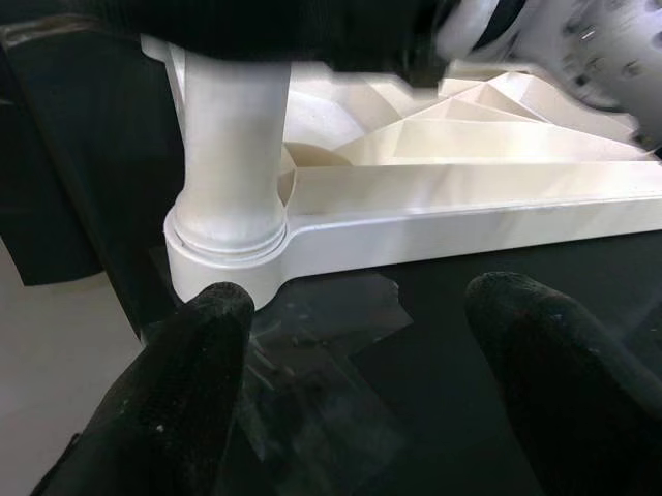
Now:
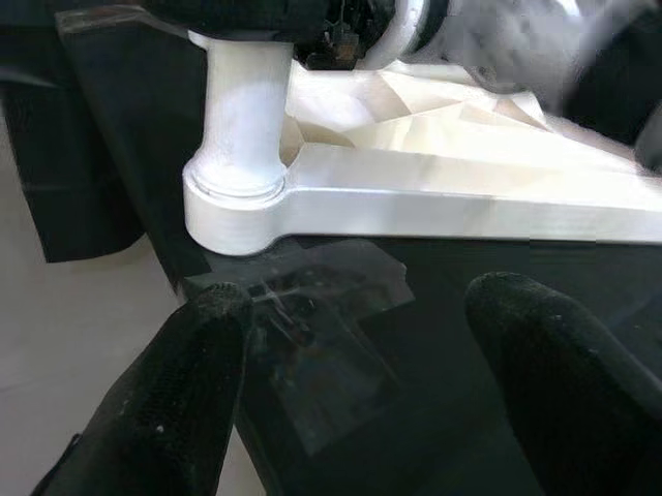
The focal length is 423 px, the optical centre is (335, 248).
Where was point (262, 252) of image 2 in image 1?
[263, 308]
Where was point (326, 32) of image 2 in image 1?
moved
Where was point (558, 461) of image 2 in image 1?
on the gripper
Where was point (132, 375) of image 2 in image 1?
on the gripper
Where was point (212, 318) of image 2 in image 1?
on the gripper
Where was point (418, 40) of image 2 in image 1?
moved
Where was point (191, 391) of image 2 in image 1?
on the gripper
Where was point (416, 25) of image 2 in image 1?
moved
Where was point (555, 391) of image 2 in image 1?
on the gripper
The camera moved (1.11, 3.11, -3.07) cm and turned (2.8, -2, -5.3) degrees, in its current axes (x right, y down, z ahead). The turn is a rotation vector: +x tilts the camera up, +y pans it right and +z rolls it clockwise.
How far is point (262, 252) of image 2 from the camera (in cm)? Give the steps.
Match in image 1: (263, 308)
Lens distortion: small
Corrected for the turn = (263, 308) rotated by (-2.8, 2, 5.3) degrees = (271, 323)
Parallax in y = 323 - 252 = 71 px
Pixels from centre = 323 - 248 = 75 px
Depth = (focal length * move down - pixels from centre * move ahead) / parallax = (423 * 3.11 - 75 * (-3.07)) / 71 = (1315.53 - (-230.25)) / 71 = 1545.78 / 71 = 21.8 cm
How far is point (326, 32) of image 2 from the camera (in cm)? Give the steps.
Match in image 1: it moved, so can't triangulate
Depth ≈ 15.3 cm
